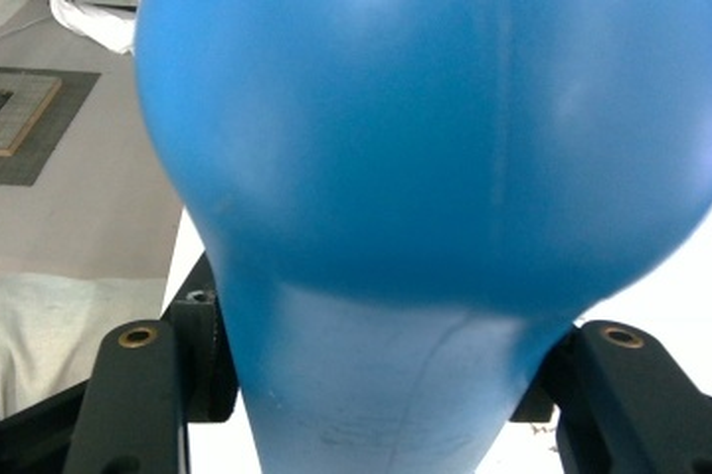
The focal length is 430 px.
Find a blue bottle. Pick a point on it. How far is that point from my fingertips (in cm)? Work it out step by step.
Where the fingertips would meet: pixel (345, 269), depth ≈ 11.2 cm
Blue bottle: pixel (444, 162), depth ≈ 4.0 cm
Forward = object depth - fingertip depth = 4.0 - 11.2 = -7.2 cm
Right of the fingertips ≈ 0.3 cm
Down from the fingertips ≈ -1.5 cm
Total distance = sqrt(forward^2 + right^2 + down^2) = sqrt((-7.2)^2 + 0.3^2 + (-1.5)^2) = 7.4 cm
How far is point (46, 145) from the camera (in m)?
1.277
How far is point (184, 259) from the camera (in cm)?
30.5
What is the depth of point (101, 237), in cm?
108.5
